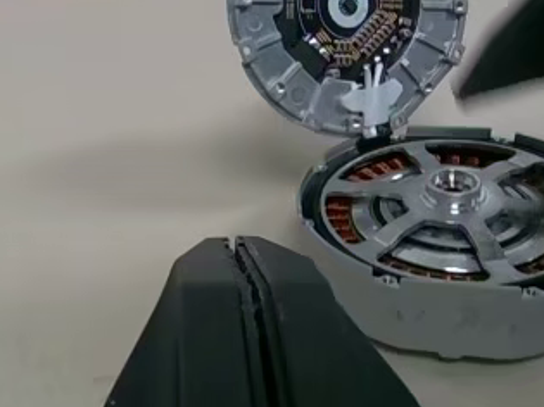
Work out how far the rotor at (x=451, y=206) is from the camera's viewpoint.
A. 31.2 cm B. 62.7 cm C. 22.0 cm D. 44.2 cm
C.
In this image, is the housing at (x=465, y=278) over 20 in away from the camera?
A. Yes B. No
B.
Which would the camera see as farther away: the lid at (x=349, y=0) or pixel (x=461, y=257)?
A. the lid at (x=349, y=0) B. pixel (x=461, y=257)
A.
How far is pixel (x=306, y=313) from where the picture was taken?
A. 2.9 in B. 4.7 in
A.
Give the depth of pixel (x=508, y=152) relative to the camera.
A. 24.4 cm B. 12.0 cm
A.
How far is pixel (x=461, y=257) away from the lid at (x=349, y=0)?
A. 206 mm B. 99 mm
B.
